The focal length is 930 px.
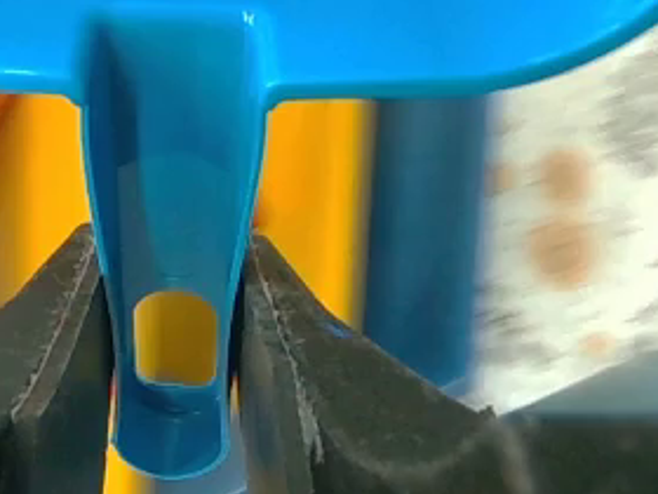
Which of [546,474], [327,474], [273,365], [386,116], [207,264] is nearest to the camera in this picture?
[546,474]

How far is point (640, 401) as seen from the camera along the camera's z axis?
442 mm

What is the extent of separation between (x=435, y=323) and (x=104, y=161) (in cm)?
48.3

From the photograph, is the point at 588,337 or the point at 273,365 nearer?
the point at 273,365

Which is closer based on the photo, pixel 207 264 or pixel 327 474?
pixel 327 474

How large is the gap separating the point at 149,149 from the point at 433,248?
469mm

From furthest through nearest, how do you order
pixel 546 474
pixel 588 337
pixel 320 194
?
pixel 588 337 → pixel 320 194 → pixel 546 474

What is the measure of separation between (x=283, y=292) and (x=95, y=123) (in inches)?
1.22

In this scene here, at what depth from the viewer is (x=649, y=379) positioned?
465 mm

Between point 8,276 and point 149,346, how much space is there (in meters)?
0.269

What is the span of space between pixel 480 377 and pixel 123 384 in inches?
18.05

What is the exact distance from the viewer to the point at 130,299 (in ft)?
0.400

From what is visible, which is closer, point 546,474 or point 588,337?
point 546,474

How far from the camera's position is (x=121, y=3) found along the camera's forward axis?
3.88 inches

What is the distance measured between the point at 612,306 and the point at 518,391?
77 millimetres

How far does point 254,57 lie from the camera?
0.323 ft

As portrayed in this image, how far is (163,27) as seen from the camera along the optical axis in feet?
0.322

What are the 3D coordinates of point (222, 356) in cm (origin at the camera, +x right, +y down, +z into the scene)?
(-1.5, 1.5, 12.8)

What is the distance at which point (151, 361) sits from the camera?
130mm

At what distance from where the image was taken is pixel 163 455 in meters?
0.140

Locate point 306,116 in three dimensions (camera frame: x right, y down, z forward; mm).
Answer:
(-11, -62, 441)

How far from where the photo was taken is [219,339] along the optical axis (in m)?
0.127

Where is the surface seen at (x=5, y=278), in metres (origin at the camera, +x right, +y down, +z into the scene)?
(-0.136, 0.014, 0.376)
